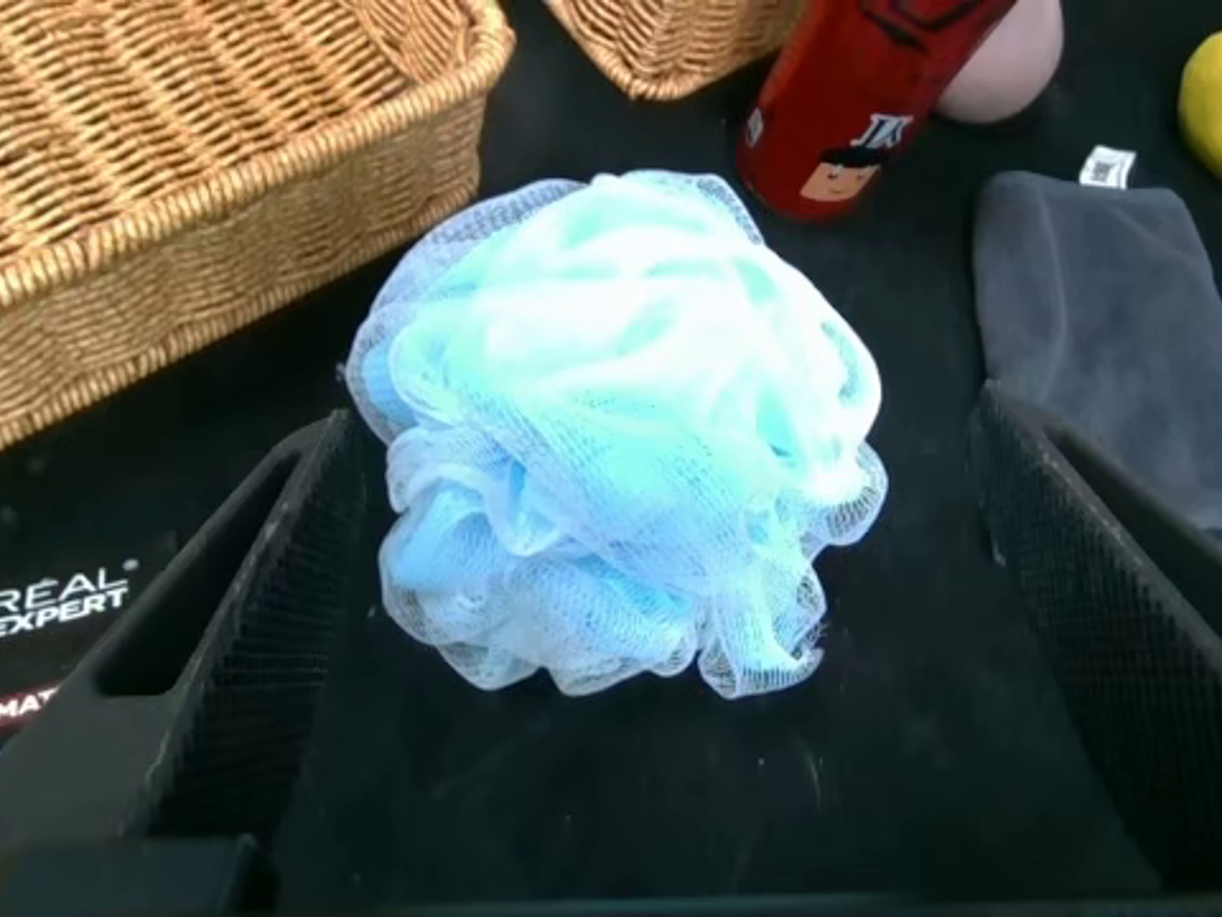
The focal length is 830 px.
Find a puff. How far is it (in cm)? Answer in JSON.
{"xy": [614, 436], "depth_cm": 17.6}
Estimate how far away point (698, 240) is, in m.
0.197
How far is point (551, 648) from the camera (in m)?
0.203
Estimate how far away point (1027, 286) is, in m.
0.337
